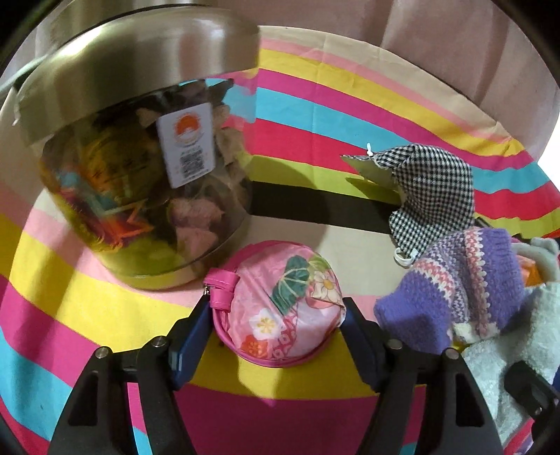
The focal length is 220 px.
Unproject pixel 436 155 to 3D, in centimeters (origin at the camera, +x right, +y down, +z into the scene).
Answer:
(10.1, -5.3, 10.1)

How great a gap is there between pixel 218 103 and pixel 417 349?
0.151m

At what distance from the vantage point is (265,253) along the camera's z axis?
0.114 m

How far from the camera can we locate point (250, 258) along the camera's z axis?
113 millimetres

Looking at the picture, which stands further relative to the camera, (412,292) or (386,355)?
(412,292)

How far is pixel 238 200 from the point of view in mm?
121

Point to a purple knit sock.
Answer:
[465, 286]

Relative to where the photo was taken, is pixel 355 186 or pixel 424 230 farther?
pixel 355 186

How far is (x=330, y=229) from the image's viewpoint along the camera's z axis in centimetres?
16.3

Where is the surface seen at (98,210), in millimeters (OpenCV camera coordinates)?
(-69, -12, 62)

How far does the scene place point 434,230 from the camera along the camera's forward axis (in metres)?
0.134

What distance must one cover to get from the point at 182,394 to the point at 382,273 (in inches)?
5.93

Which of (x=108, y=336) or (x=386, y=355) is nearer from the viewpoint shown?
(x=386, y=355)

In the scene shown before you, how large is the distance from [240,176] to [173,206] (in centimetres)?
4.5

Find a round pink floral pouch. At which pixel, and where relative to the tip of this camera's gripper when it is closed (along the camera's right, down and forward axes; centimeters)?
(280, 300), offset (0.2, -0.7, -3.4)

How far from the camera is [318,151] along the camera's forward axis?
0.236 m

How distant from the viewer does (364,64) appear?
0.252m

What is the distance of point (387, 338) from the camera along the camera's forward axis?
0.241 feet

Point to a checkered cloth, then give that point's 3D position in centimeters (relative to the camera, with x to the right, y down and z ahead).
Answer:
[430, 195], at (10.8, -3.1, 12.1)

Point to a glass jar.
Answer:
(139, 195)

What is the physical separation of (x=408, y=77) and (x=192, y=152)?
42.0cm
